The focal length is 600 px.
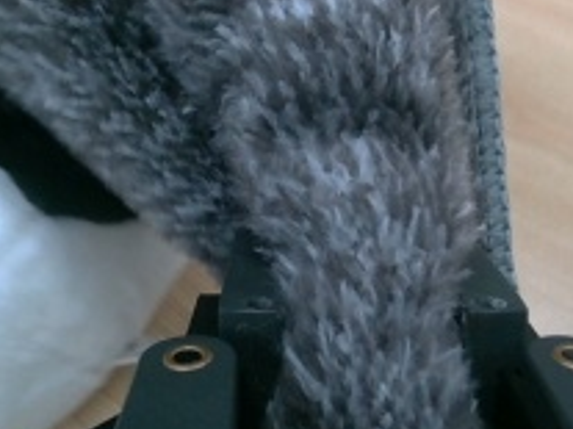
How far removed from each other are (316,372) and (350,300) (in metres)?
0.010

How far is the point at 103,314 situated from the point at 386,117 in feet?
0.337

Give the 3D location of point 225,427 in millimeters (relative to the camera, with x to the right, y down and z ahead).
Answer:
(-6, 22, 61)

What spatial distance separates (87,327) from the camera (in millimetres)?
155

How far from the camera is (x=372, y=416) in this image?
0.072m

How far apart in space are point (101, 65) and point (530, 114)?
176 millimetres

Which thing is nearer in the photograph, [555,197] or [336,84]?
[336,84]

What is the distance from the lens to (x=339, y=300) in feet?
0.256

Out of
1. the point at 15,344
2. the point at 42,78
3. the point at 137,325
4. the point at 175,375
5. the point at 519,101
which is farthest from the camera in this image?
the point at 519,101

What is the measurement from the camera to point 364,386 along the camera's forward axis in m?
0.074

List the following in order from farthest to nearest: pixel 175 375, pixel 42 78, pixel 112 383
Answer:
pixel 112 383, pixel 42 78, pixel 175 375

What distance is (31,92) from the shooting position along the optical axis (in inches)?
3.68

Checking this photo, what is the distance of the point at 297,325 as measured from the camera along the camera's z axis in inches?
3.10

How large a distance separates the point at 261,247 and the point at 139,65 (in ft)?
0.114

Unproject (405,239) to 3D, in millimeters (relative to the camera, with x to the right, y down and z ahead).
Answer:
(16, 3, 80)

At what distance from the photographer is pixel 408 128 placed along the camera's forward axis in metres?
0.085

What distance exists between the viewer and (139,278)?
16.4 cm

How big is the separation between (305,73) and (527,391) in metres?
0.050

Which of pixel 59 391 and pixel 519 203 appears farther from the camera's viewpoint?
pixel 519 203

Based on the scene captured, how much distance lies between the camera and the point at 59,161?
0.129 meters

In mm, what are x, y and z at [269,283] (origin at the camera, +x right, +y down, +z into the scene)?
(-2, 10, 84)

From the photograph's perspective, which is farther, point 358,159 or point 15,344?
point 15,344
